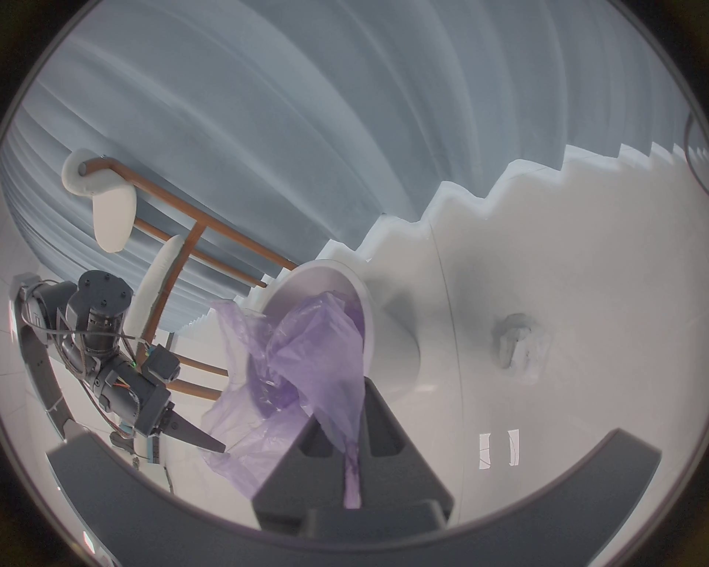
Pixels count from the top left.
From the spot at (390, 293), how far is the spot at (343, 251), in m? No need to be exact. I get 0.23 m.
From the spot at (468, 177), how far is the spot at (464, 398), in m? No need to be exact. I get 0.44 m.
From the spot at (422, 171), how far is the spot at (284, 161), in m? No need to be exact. I get 0.30 m.
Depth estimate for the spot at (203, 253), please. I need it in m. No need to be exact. Its depth is about 0.63 m.
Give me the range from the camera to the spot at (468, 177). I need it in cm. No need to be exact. 35 cm or so.
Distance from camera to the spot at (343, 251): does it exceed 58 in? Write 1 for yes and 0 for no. 0
